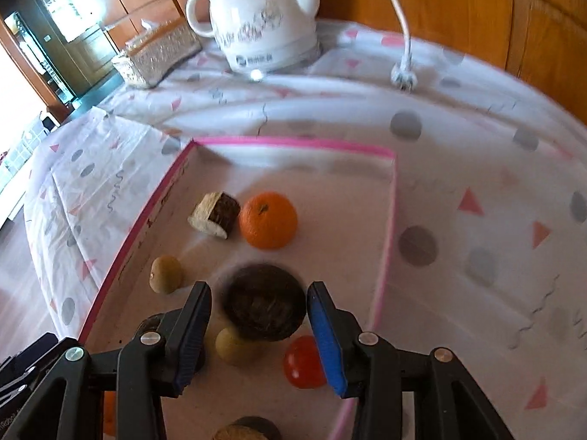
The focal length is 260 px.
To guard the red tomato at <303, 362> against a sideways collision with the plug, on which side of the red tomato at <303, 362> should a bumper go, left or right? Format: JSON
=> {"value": "right"}
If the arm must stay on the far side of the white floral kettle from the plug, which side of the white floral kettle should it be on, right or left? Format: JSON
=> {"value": "left"}
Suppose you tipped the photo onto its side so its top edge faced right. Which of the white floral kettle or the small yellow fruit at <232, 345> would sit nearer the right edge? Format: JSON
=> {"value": "the white floral kettle"}
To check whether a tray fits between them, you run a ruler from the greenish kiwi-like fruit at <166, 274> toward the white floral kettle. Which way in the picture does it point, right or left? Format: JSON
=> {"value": "right"}
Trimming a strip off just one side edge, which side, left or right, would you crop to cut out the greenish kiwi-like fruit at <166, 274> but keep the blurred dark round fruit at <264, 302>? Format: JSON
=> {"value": "left"}
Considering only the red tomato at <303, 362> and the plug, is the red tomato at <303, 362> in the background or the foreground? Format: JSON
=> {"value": "the foreground"}
